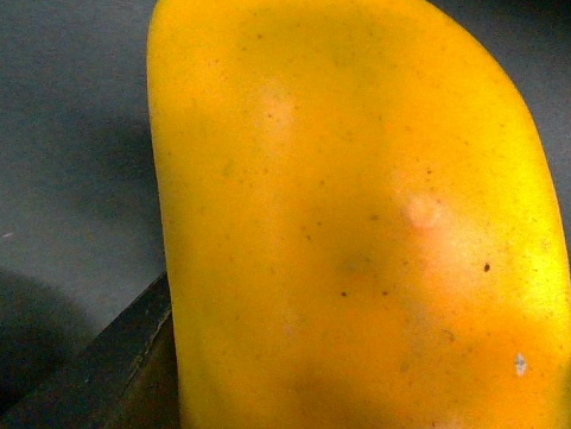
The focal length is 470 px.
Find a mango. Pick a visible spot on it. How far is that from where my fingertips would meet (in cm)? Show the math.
Where the fingertips would meet: at (361, 258), depth ≈ 10.0 cm
Mango: at (348, 219), depth ≈ 6.1 cm
Ahead = object depth - fingertip depth = 6.1 - 10.0 = -3.9 cm
Right of the fingertips ≈ -0.5 cm
Down from the fingertips ≈ -1.4 cm
Straight-line distance = sqrt(ahead^2 + right^2 + down^2) = sqrt((-3.9)^2 + (-0.5)^2 + (-1.4)^2) = 4.2 cm
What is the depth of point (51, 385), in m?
0.066
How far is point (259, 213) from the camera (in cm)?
6.1
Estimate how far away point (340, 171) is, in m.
0.061
